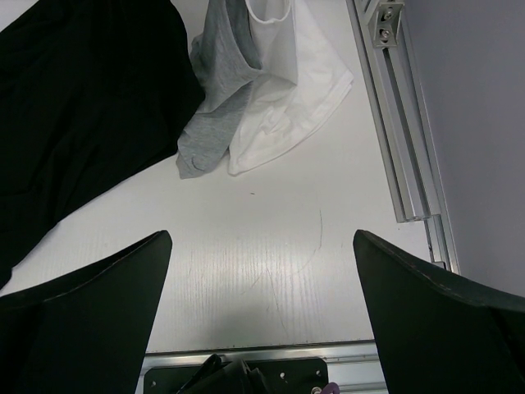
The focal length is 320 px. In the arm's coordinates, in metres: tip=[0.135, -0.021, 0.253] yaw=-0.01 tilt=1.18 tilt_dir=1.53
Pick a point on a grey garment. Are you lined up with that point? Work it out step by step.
Grey garment: at (226, 65)
Where the gripper would land if it went straight down: (250, 276)
Error right in the image ≈ -0.028 m
Error up in the image ≈ 0.191 m
Image right, in the arm's axes = (cos(yaw), sin(yaw)) = (cos(-0.01), sin(-0.01)) = (1.000, -0.010)
Image up, in the arm's axes = (-sin(yaw), cos(yaw)) = (0.010, 1.000)
Move = error right × image right + error up × image up = -0.028 × (1.000, -0.010) + 0.191 × (0.010, 1.000) = (-0.026, 0.191) m
Target = tip + move = (0.135, -0.021) + (-0.026, 0.191) = (0.109, 0.170) m
Length of the move = √((-0.026)² + 0.191²) = 0.193 m
Lined up (within 0.02 m)? 0.193 ≥ 0.02, so no
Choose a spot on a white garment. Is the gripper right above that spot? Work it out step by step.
White garment: at (285, 112)
Where the gripper would land if it went straight down: (250, 276)
Error right in the image ≈ 0.044 m
Error up in the image ≈ 0.214 m
Image right, in the arm's axes = (cos(yaw), sin(yaw)) = (cos(-0.01), sin(-0.01)) = (1.000, -0.010)
Image up, in the arm's axes = (-sin(yaw), cos(yaw)) = (0.010, 1.000)
Move = error right × image right + error up × image up = 0.044 × (1.000, -0.010) + 0.214 × (0.010, 1.000) = (0.046, 0.214) m
Target = tip + move = (0.135, -0.021) + (0.046, 0.214) = (0.181, 0.193) m
Length of the move = √(0.046² + 0.214²) = 0.219 m
Lined up (within 0.02 m)? 0.219 ≥ 0.02, so no
